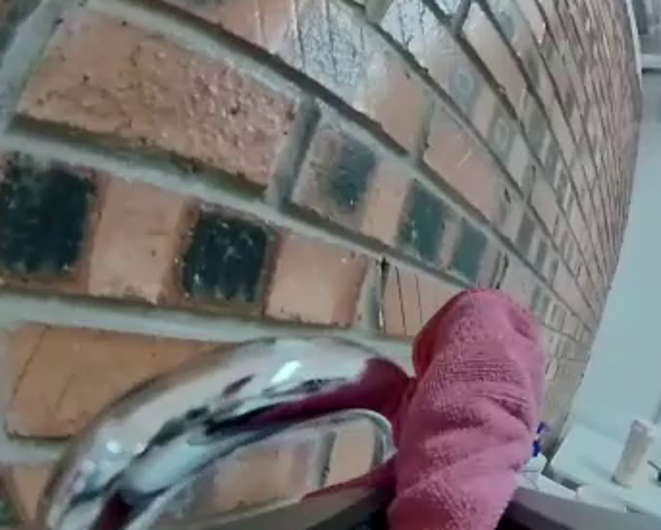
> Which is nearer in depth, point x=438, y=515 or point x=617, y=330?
Point x=438, y=515.
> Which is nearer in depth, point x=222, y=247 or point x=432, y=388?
Point x=432, y=388.
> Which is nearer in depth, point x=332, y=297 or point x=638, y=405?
Point x=332, y=297.
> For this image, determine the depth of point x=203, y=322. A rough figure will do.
5 in.
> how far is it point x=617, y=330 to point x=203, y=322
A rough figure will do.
55 in.
